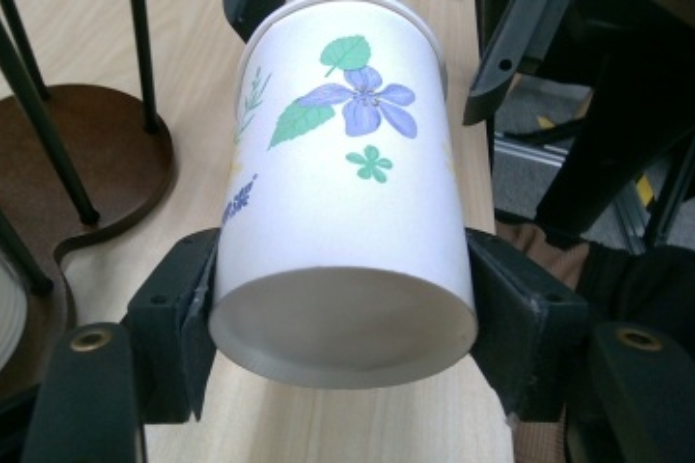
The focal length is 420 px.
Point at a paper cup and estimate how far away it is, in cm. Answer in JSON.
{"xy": [344, 313], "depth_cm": 7.0}
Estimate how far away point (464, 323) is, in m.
0.07
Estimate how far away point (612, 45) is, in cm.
31.2
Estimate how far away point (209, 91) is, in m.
0.27
